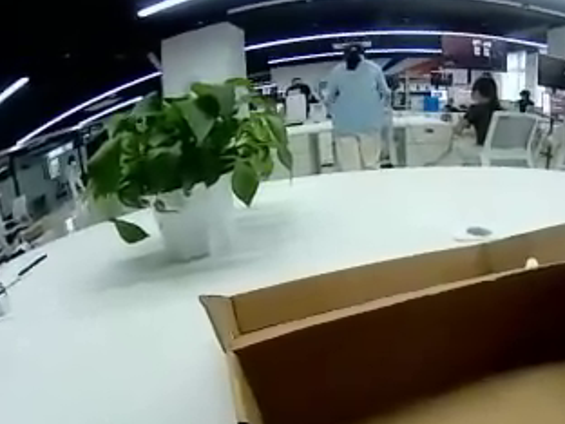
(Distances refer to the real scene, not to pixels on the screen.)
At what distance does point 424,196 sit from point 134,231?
23.07 inches

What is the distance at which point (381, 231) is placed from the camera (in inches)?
24.22

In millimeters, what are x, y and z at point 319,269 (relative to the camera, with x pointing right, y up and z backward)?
(51, -78, -514)

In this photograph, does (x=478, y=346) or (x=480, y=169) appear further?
(x=480, y=169)

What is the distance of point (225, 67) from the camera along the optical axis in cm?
543.0

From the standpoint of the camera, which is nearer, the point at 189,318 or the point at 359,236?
the point at 189,318

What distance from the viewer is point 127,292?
592mm

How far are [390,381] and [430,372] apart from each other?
3.3cm

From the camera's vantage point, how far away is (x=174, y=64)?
5347mm

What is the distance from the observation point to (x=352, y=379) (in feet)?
0.782

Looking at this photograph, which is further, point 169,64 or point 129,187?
point 169,64

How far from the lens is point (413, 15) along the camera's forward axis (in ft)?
16.577

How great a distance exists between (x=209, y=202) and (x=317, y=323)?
43.0 cm

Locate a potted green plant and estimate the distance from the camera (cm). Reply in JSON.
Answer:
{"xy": [187, 160], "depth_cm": 55.9}

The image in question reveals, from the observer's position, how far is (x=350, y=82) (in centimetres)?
265.9

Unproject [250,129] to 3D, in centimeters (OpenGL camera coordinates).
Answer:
(-6.1, 14.3, -65.4)

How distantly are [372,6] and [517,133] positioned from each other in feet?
11.556

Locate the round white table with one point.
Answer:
(49, 423)

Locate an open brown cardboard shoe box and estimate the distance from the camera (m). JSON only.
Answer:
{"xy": [450, 404], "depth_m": 0.235}

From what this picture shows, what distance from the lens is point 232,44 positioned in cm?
545.6
